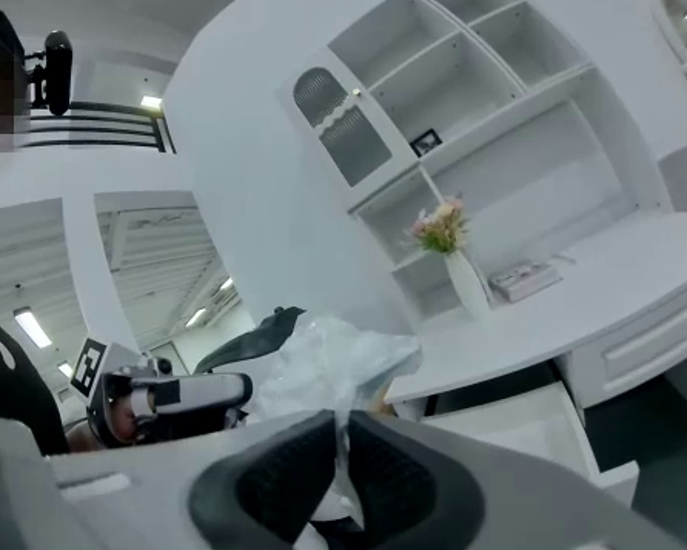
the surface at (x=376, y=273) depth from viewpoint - 1137 millimeters
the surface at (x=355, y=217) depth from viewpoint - 857 millimeters
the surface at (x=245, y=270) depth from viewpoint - 1588 millimeters
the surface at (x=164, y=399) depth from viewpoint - 142 millimeters
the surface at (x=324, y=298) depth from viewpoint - 1313 millimeters
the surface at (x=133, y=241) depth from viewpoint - 2083 millimeters
